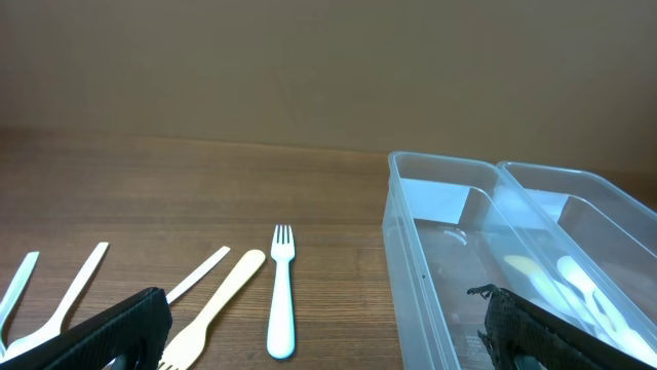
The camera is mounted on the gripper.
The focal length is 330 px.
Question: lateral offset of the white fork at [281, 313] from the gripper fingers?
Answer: Left by 4.2 cm.

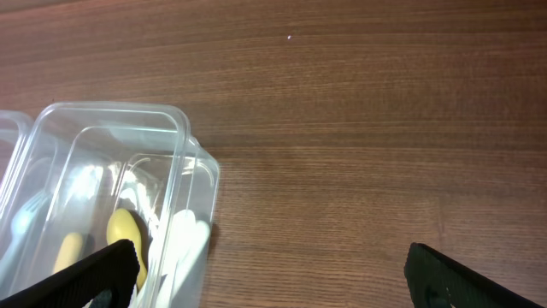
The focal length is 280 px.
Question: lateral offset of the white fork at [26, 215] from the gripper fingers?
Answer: Left by 26.4 cm.

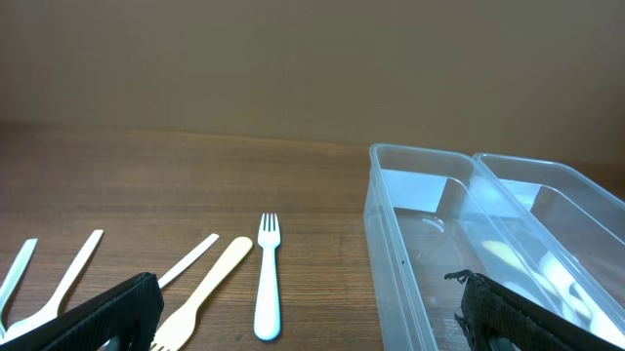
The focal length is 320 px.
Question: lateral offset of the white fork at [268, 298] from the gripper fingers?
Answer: Left by 4.1 cm.

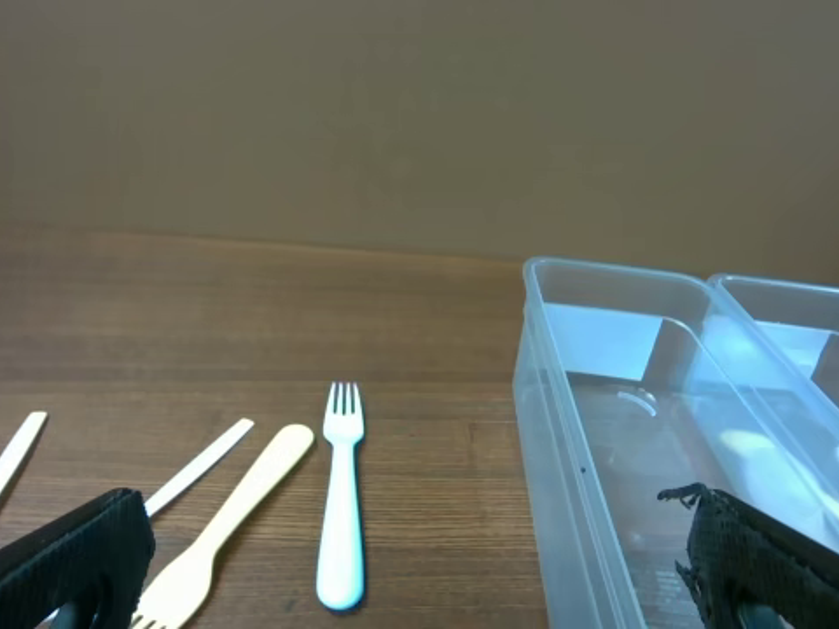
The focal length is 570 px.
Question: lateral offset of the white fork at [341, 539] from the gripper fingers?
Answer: Left by 4.1 cm.

